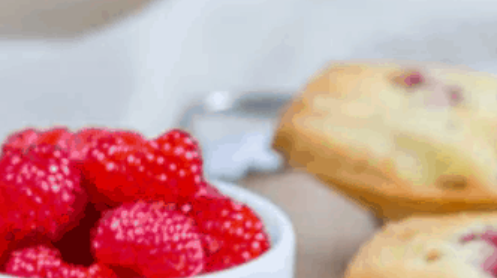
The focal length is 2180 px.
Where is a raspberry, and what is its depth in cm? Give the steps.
Pixel: (142, 168)
Endpoints: (84, 169), (201, 166)
Apparent size = sqrt((201 - 84)^2 + (169 - 166)^2) = 117 px
Physical size ≈ 2.2 cm
Distance = focal length * physical size / apparent size = 2180 * 2.2 / 117 = 41.0 cm
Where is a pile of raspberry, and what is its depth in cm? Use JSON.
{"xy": [99, 211], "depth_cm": 42.2}
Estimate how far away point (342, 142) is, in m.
0.54
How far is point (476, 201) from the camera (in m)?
0.53
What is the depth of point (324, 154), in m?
0.54
